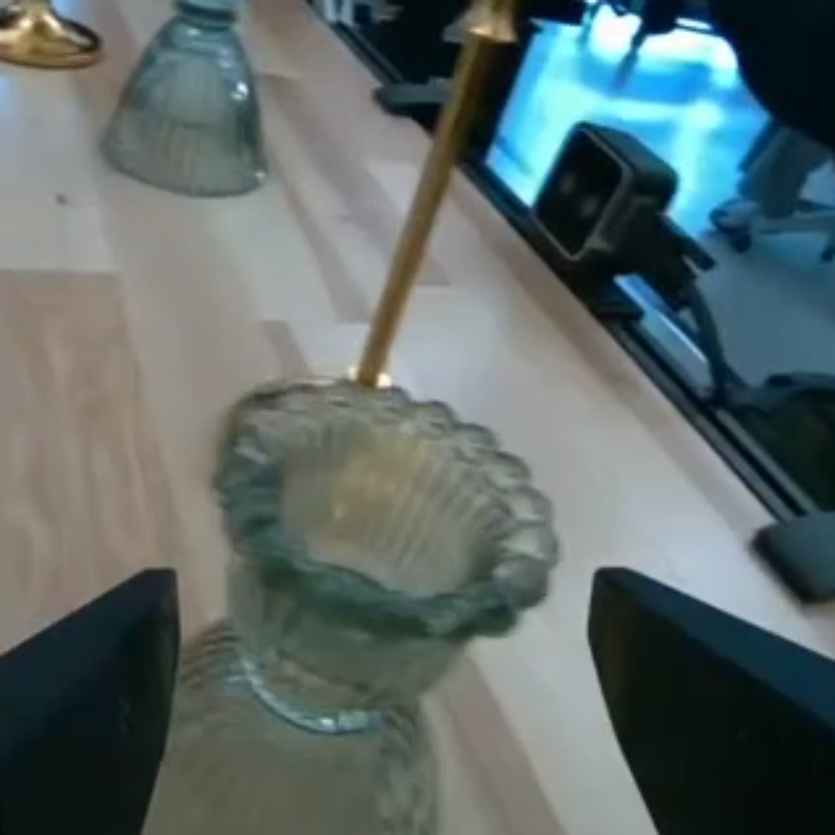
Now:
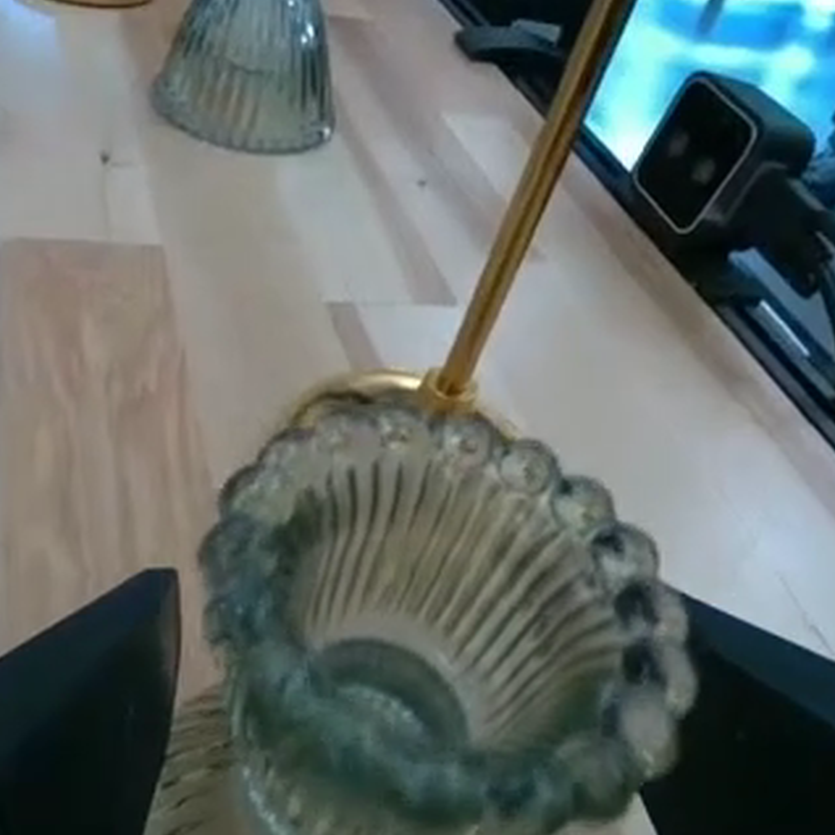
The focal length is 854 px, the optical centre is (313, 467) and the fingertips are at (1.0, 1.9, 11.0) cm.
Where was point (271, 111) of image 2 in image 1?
[210, 159]
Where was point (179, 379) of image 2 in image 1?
[136, 386]
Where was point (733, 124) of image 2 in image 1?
[611, 165]
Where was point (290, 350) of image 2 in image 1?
[232, 361]
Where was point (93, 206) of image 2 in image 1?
[52, 240]
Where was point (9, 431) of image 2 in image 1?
out of view
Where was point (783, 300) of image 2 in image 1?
[661, 315]
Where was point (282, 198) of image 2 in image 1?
[222, 234]
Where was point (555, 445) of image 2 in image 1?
[451, 405]
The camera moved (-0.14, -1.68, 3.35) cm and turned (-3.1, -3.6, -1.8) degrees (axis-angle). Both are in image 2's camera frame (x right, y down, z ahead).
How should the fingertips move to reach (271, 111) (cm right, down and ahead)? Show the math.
In image 1: (210, 159)
Lens distortion: small
Corrected for the turn = (210, 159) rotated by (3.1, 3.6, 1.8) degrees = (273, 105)
Parallax in y = 105 − 111 = -6 px, too small to triangulate
Depth ≈ 31.5 cm
Right of the camera = (x − centre x) × depth / focal length = (271 − 313) × 31.5 / 854 = -1.5 cm
Down from the camera = (y − centre y) × depth / focal length = (111 − 467) × 31.5 / 854 = -13.1 cm
From the fingertips = (right, down, depth) − fingertips = (-1.5, -13.1, 31.5) − (1.0, 1.9, 11.0) = (-2.5, -15.0, 20.5) cm
Would the fingertips close on that exact spot? no
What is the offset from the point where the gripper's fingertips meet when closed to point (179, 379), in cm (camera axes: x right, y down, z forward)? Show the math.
In image 1: (136, 386)
Lens distortion: small
Corrected for the turn = (136, 386) rotated by (3.1, 3.6, 1.8) degrees = (194, 336)
Parallax in y = 336 − 379 = -43 px
Pixels from centre = 336 − 467 = -131 px
Depth = (focal length × move down − pixels from centre × move ahead) / parallax = (854 × (-1.68) − (-131) × 3.35) / (-43) = (-1434.72 − (-438.85)) / (-43) = -995.87 / (-43) = 23.2 cm
Right of the camera = (x − centre x) × depth / focal length = (179 − 313) × 23.2 / 854 = -3.6 cm
Down from the camera = (y − centre y) × depth / focal length = (379 − 467) × 23.2 / 854 = -2.4 cm
From the fingertips = (right, down, depth) − fingertips = (-3.6, -2.4, 23.2) − (1.0, 1.9, 11.0) = (-4.6, -4.3, 12.2) cm
Would the fingertips close on that exact spot? no
